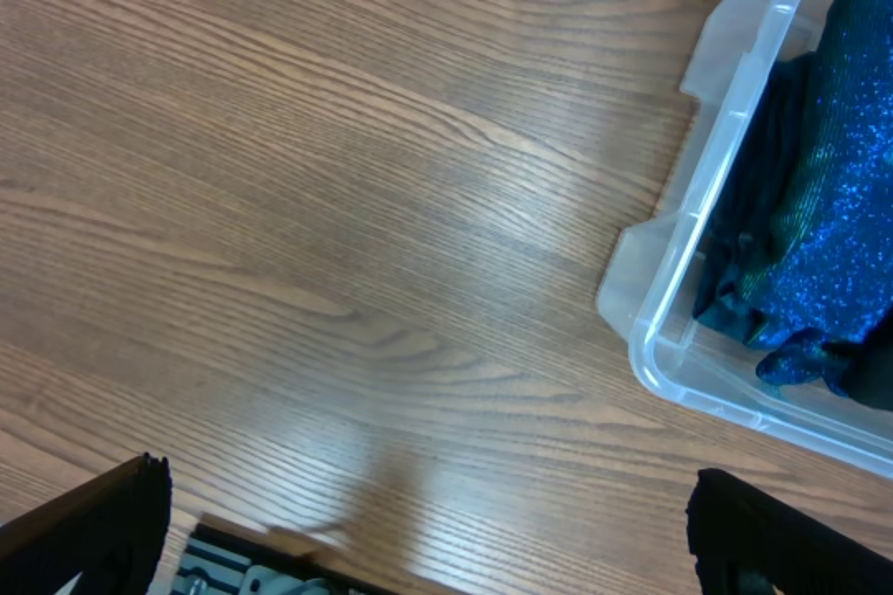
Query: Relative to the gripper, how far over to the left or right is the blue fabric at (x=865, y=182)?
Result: I'd say 22.0 cm to the right.
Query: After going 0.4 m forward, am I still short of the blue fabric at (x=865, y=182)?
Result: no
